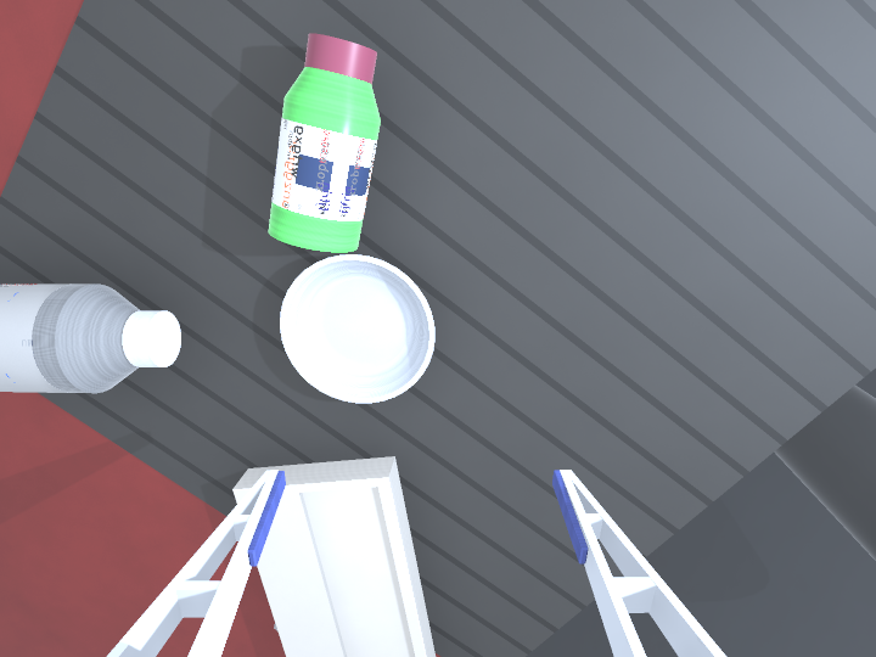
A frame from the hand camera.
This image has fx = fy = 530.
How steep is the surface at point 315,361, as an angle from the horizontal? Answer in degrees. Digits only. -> 42
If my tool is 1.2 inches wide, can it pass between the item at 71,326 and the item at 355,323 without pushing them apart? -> yes
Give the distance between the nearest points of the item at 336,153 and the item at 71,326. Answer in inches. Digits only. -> 3.0
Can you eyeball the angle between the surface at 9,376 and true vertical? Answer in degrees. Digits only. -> 68
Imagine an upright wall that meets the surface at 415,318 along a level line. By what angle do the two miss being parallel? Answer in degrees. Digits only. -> 52
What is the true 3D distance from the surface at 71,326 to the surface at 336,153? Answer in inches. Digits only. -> 6.2
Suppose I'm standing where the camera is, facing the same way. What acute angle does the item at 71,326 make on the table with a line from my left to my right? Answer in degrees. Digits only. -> 2
